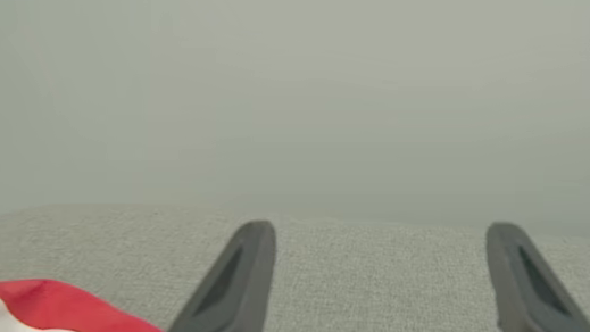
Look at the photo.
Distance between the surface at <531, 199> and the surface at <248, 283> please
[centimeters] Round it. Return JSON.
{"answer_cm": 65}
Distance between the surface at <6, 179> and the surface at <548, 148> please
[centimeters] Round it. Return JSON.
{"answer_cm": 73}
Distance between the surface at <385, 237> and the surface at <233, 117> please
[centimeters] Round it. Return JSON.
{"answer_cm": 37}
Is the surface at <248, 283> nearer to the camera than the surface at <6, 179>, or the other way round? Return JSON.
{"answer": "surface at <248, 283>"}
